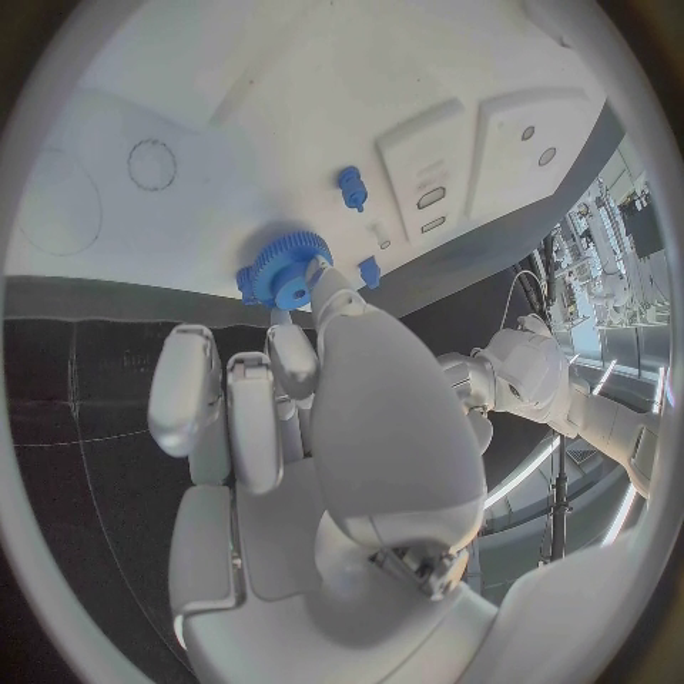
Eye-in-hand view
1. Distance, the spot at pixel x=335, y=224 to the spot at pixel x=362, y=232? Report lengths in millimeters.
32 millimetres
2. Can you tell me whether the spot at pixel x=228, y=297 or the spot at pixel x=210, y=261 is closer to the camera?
The spot at pixel x=210, y=261
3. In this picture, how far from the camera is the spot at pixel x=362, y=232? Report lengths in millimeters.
157 millimetres
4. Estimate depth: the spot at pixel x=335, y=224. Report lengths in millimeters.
137 millimetres
